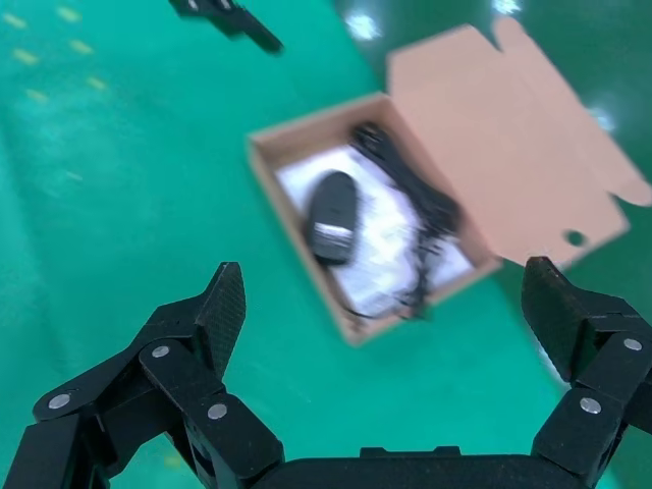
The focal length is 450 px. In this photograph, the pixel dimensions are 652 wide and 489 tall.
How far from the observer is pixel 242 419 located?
8.0cm

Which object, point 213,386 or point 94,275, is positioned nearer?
point 213,386

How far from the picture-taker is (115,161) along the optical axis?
0.487 meters

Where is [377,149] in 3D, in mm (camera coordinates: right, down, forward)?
(57, -105, 488)

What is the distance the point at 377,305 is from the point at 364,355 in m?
0.051

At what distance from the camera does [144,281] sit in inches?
17.58

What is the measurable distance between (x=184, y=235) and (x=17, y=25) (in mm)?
323

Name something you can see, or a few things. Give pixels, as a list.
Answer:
- box [286, 194]

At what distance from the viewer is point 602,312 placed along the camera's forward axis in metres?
0.109

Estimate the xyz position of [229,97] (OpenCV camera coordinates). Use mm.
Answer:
(-116, -178, 548)

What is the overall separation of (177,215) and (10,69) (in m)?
0.251

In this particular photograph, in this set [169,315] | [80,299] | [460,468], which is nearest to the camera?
[460,468]

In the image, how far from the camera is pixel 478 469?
0.213 feet

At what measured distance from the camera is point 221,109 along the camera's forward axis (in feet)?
1.772

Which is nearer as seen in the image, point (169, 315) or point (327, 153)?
point (169, 315)

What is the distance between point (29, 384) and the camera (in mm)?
390

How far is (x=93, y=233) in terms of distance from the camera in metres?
0.452
